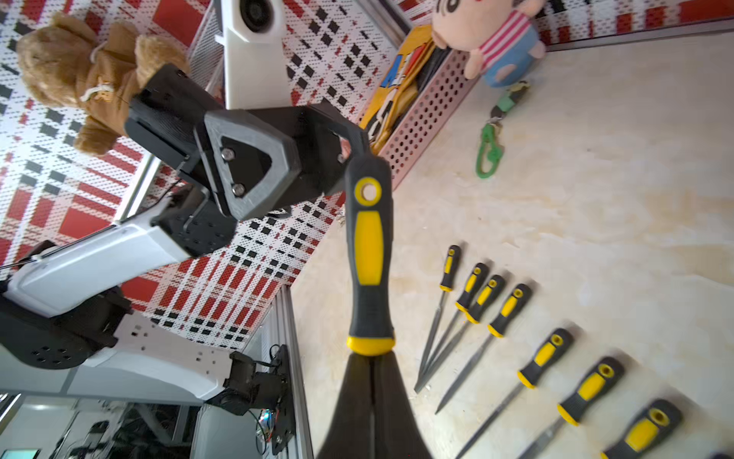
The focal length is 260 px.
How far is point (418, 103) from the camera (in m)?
0.475
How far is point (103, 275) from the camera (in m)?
0.288
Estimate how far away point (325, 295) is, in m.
0.593
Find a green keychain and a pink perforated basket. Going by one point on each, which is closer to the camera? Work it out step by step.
Green keychain: at (516, 91), depth ≈ 38.1 cm
Pink perforated basket: at (447, 90), depth ≈ 48.6 cm
Comparison: 38.1 < 48.6
Closer: green keychain
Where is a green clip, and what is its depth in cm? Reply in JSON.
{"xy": [495, 152], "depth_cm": 38.3}
